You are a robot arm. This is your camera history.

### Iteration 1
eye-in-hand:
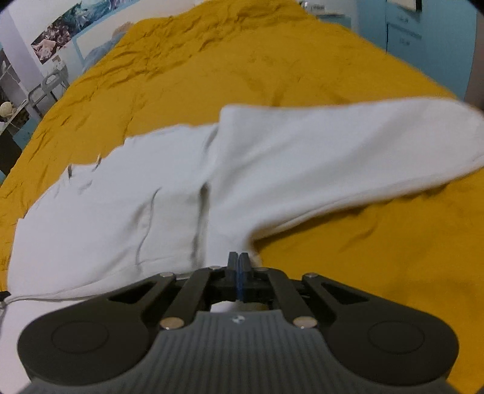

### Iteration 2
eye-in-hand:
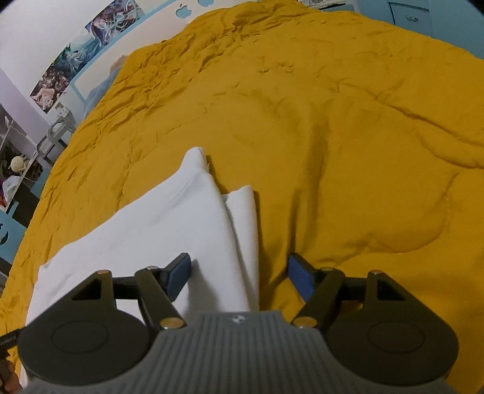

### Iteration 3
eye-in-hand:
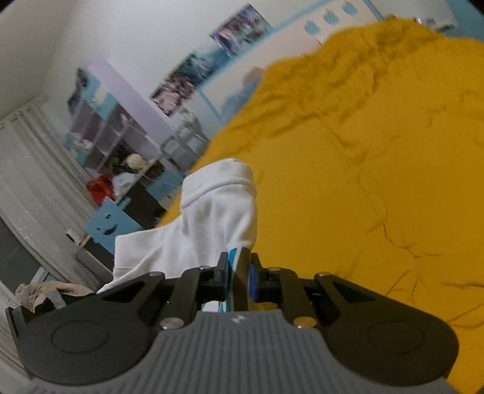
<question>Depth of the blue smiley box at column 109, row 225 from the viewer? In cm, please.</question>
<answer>around 168.0 cm</answer>
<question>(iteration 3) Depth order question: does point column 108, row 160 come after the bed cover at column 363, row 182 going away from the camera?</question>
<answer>yes</answer>
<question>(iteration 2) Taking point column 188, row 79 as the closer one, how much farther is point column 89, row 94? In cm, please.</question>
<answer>around 47.8 cm</answer>
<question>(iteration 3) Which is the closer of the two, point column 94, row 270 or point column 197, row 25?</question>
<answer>point column 197, row 25</answer>
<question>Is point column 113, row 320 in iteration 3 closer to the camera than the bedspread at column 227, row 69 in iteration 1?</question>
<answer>yes</answer>
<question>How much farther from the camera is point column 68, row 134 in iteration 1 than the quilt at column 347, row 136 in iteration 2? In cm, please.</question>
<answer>39.1 cm</answer>
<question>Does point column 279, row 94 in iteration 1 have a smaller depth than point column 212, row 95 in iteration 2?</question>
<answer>yes</answer>
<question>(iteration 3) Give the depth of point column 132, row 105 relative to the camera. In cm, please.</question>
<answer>around 178.2 cm</answer>
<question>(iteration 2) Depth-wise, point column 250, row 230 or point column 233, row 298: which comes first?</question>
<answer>point column 233, row 298</answer>
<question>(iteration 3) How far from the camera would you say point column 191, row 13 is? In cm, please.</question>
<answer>around 124.9 cm</answer>
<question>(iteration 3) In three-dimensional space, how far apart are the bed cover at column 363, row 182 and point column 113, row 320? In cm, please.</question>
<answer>around 37.9 cm</answer>
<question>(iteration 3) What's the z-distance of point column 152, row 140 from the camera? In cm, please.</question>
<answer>around 188.0 cm</answer>
